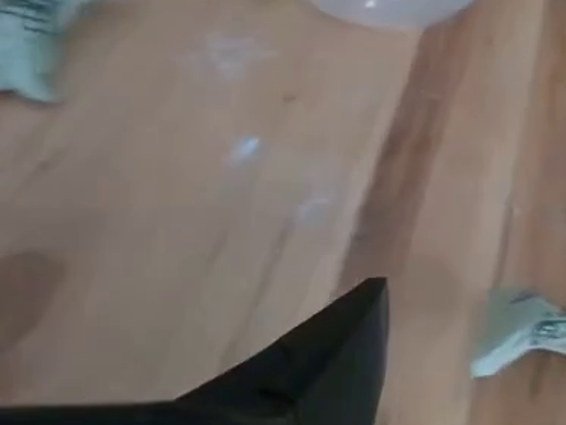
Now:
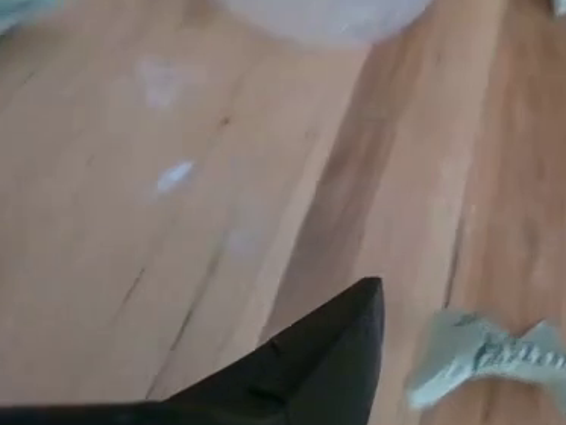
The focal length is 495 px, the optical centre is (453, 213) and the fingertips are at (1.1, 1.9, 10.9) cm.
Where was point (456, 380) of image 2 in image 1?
[512, 354]
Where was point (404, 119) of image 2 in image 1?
[456, 100]
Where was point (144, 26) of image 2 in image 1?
[212, 2]
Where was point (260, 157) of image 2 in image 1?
[322, 134]
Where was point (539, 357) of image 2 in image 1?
out of view
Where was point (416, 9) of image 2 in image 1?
out of view
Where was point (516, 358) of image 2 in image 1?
[565, 335]
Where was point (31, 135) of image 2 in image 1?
[111, 107]
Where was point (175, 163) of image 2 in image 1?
[244, 138]
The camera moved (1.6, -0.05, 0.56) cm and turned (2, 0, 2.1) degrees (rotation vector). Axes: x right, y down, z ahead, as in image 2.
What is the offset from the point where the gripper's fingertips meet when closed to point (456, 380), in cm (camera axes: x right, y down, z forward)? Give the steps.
Match in image 1: (512, 354)
Lens distortion: small
Without the rotation = (512, 354) rotated by (-2, 0, -2.1) degrees = (518, 371)
Disparity in x = 518 - 456 = 62 px
Pixels from centre = 518 - 453 = 65 px
Depth = (focal length * move right - pixels from centre * move ahead) / disparity = (495 * 1.6 - 65 * 0.56) / 62 = (792 - 36.4) / 62 = 755.6 / 62 = 12.2 cm
Right of the camera = (x - centre x) * depth / focal length = (456 - 453) * 12.2 / 495 = 0.1 cm
Down from the camera = (y - centre y) * depth / focal length = (380 - 213) * 12.2 / 495 = 4.1 cm
From the fingertips = (right, down, depth) - fingertips = (0.1, 4.1, 12.2) - (1.1, 1.9, 10.9) = (-1.0, 2.2, 1.3) cm
Between the fingers? no
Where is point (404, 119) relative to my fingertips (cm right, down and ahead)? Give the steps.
Match in image 1: (456, 100)
Lens distortion: small
Without the rotation = (456, 100) rotated by (-2, 0, -2.1) degrees = (452, 118)
Disparity in x = 452 - 404 = 48 px
Pixels from centre = 452 - 453 = -1 px
Depth = (focal length * move right - pixels from centre * move ahead) / disparity = (495 * 1.6 - (-1) * 0.56) / 48 = (792 - (-0.56)) / 48 = 792.56 / 48 = 16.5 cm
Right of the camera = (x - centre x) * depth / focal length = (404 - 453) * 16.5 / 495 = -1.6 cm
Down from the camera = (y - centre y) * depth / focal length = (119 - 213) * 16.5 / 495 = -3.1 cm
From the fingertips = (right, down, depth) - fingertips = (-1.6, -3.1, 16.5) - (1.1, 1.9, 10.9) = (-2.7, -5.0, 5.6) cm
Between the fingers? no
